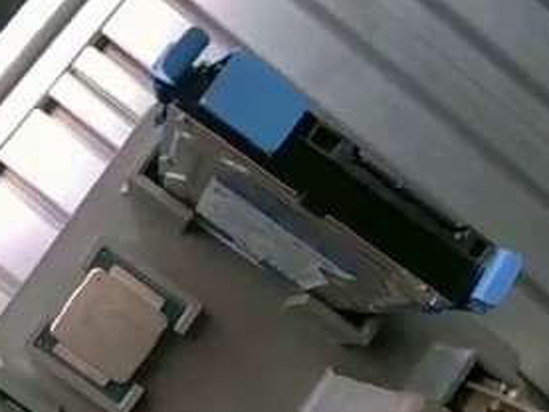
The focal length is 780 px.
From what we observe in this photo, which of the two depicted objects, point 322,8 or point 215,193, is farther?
point 322,8

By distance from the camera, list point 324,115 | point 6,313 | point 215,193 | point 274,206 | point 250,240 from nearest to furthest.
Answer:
1. point 274,206
2. point 215,193
3. point 250,240
4. point 6,313
5. point 324,115

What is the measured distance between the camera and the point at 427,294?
0.768ft

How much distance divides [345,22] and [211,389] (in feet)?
0.629

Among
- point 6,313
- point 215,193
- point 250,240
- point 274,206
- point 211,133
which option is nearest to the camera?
point 211,133

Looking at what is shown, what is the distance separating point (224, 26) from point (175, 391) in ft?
0.588

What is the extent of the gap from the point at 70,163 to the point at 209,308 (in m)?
0.097

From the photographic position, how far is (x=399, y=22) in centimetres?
41.0

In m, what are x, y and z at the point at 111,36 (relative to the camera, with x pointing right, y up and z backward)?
(-0.080, 0.083, -0.385)

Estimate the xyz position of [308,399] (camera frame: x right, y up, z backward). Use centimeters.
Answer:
(1.6, -9.1, -36.8)

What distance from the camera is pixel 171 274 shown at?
365 millimetres

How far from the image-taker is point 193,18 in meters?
0.395

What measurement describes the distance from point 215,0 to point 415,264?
21.4 centimetres

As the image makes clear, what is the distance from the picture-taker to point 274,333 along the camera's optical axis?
370 mm

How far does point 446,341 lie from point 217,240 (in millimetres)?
120

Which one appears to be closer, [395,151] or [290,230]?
[290,230]

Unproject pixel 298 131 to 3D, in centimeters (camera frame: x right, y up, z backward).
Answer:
(0.6, 2.1, -23.1)

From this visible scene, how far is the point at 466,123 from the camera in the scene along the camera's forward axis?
408mm

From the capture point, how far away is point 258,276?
1.223 feet

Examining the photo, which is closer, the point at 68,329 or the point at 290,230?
the point at 290,230

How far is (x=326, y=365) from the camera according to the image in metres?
0.373

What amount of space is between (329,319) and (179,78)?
0.496 ft

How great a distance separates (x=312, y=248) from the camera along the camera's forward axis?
26.7 centimetres
